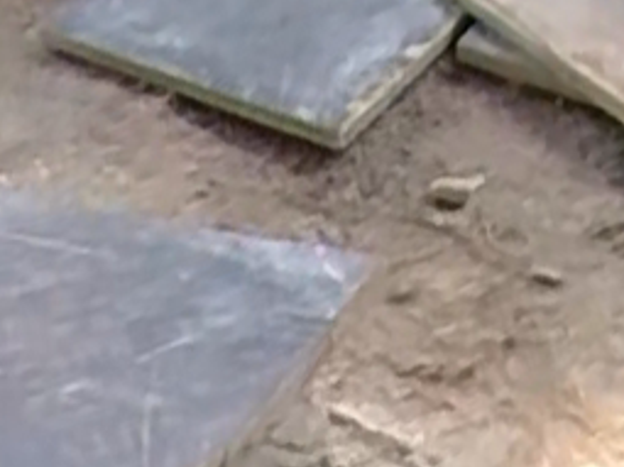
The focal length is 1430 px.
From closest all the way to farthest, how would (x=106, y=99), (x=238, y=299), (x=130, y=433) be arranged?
(x=130, y=433) < (x=238, y=299) < (x=106, y=99)

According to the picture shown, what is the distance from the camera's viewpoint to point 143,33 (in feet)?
3.412

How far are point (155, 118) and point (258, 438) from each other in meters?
0.453

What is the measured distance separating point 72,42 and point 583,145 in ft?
1.210

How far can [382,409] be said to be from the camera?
795 mm

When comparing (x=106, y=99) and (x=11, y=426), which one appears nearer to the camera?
(x=11, y=426)

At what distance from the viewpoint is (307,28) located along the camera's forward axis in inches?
41.34

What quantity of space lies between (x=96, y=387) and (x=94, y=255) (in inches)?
4.58

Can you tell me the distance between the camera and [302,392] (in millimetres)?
587

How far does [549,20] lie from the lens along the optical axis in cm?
102.0

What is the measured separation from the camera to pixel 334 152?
951mm

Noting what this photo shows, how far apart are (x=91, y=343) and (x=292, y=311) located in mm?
87

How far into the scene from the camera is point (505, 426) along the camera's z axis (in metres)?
0.780

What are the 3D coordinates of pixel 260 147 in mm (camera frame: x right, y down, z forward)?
(-35, -57, 957)

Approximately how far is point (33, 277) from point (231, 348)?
0.371 feet

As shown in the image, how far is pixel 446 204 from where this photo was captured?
929mm

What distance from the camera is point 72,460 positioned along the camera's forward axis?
0.522 m

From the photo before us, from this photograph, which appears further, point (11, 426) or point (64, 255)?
point (64, 255)

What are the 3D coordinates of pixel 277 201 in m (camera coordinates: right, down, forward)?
(-0.022, -0.021, 0.930)

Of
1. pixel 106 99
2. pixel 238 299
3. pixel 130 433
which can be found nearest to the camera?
pixel 130 433

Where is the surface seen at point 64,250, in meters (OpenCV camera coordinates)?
(-0.119, 0.008, 0.680)

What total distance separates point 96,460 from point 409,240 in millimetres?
413

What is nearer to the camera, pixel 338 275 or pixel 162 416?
pixel 162 416
